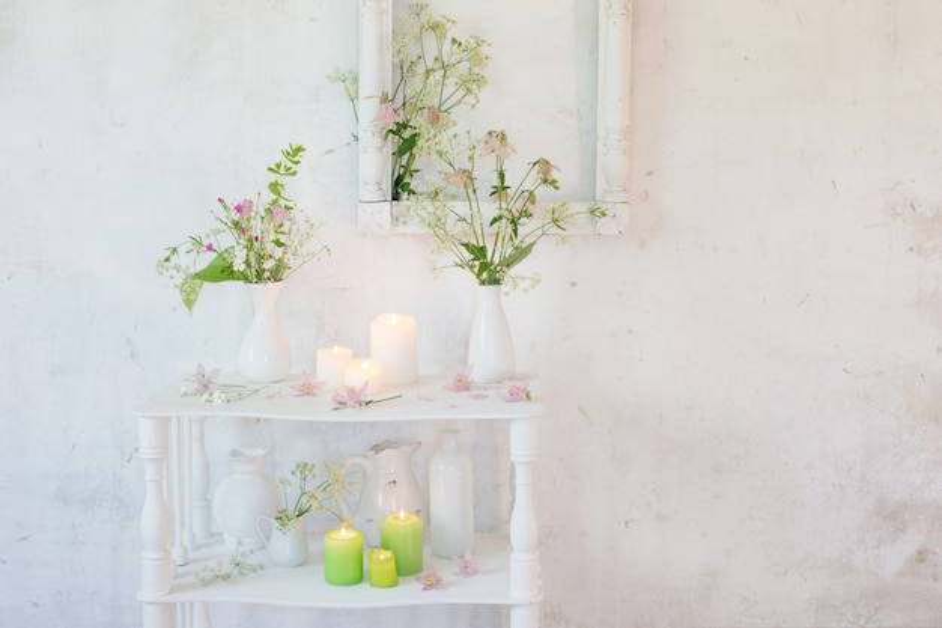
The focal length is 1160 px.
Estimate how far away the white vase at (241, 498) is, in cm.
219.5
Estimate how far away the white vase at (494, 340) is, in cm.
217.6
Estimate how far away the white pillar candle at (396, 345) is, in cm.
217.8
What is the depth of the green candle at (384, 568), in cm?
208.6
